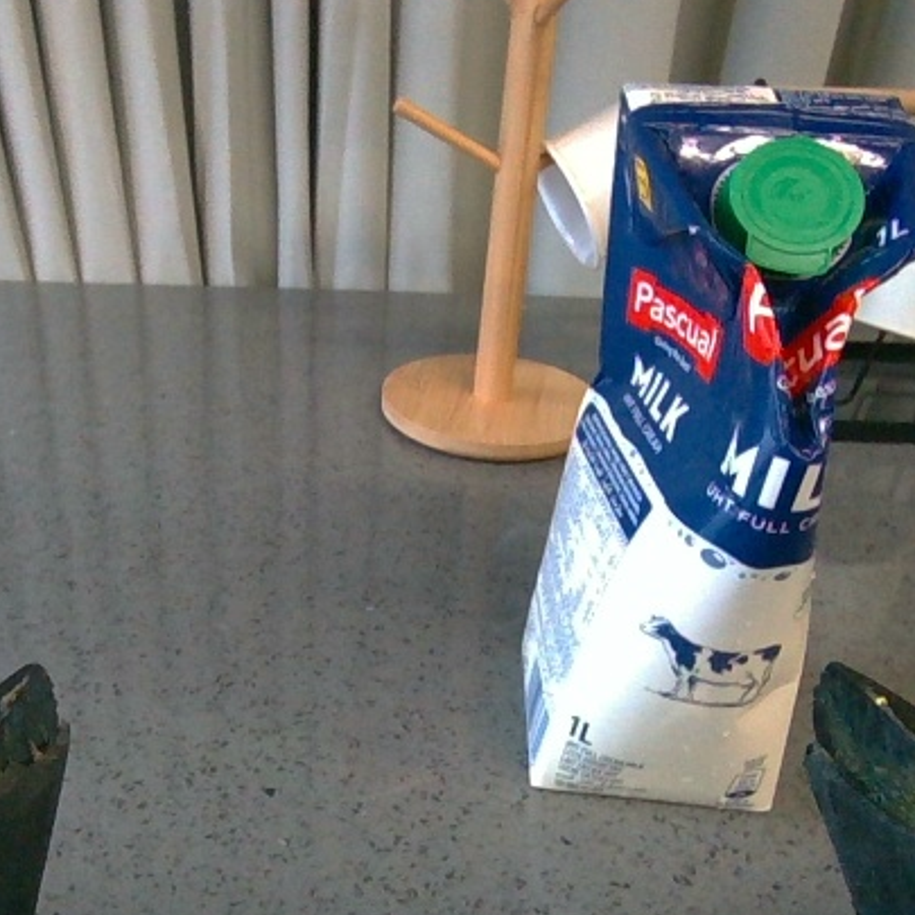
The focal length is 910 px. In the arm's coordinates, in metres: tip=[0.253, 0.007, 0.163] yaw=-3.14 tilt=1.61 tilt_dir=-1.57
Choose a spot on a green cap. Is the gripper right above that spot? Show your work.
Green cap: at (794, 197)
Going straight down, the gripper lands: below the picture
Error right in the picture ≈ 0.091 m
Error up in the picture ≈ 0.127 m
Picture right, in the arm's axes = (cos(yaw), sin(yaw)) = (cos(-3.14), sin(-3.14)) = (-1.000, -0.002)
Picture up, in the arm's axes = (-sin(yaw), cos(yaw)) = (0.002, -1.000)
Move = error right × picture right + error up × picture up = 0.091 × (-1.000, -0.002) + 0.127 × (0.002, -1.000) = (-0.091, -0.127) m
Goal = tip + move = (0.253, 0.007) + (-0.091, -0.127) = (0.162, -0.120) m
Length of the move = √((-0.091)² + (-0.127)²) = 0.156 m
Lined up (within 0.02 m)? 0.156 ≥ 0.02, so no
